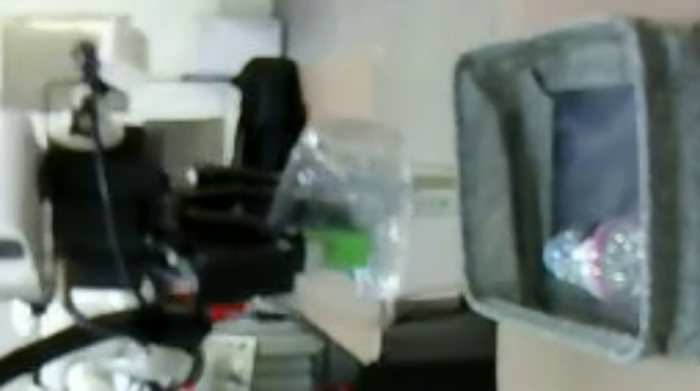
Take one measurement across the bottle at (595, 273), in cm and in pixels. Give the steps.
Real size ≈ 4.8 cm
Edge pixels: (592, 229), (598, 297)
Size in pixels = √((598 - 592)² + (297 - 229)²) = 68 px
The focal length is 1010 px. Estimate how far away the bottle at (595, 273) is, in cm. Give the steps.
Depth = focal length × real size / size in pixels = 1010 × 4.8 / 68 = 71.3 cm
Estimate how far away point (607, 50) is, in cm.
72.5
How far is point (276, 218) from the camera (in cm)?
55.9
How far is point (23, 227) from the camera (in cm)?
48.2
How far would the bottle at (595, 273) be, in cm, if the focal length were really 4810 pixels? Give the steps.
Depth = focal length × real size / size in pixels = 4810 × 4.8 / 68 = 339.5 cm
